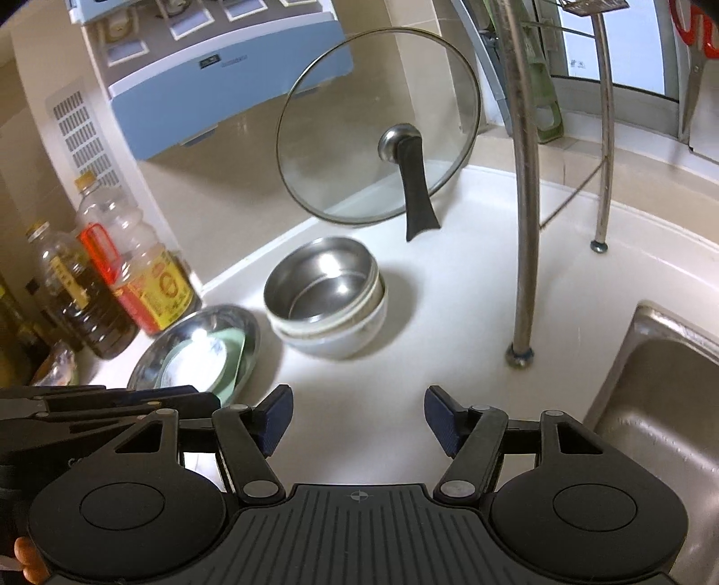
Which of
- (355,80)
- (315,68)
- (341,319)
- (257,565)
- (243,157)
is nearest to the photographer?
(257,565)

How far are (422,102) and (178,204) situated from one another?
0.45 metres

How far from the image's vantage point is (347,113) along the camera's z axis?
47.4 centimetres

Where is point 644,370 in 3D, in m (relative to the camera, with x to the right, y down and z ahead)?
(0.347, 0.070, 0.296)

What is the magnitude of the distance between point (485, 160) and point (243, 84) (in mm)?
404

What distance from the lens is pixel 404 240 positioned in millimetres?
514

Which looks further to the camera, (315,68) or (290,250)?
(290,250)

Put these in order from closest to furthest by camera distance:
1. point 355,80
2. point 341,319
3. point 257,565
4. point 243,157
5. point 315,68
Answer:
point 257,565
point 341,319
point 315,68
point 243,157
point 355,80

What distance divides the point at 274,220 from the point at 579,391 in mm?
454

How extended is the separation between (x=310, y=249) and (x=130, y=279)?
285 mm

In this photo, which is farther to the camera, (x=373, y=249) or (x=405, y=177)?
(x=373, y=249)

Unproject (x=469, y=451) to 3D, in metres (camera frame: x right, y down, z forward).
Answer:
(0.026, 0.032, 0.071)

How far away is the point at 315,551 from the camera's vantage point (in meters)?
0.04

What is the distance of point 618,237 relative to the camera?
0.37 meters

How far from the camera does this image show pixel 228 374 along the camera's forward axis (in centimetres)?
37.5

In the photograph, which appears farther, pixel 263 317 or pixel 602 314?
pixel 263 317

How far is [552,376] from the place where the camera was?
0.28 meters

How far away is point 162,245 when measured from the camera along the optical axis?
0.47 meters

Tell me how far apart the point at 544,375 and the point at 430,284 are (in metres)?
0.19

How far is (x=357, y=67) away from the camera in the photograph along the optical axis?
443mm

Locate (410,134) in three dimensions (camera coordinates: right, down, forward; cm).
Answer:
(6.9, -23.6, 40.1)

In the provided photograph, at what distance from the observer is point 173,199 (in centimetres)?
38.0

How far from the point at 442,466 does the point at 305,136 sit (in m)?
0.46
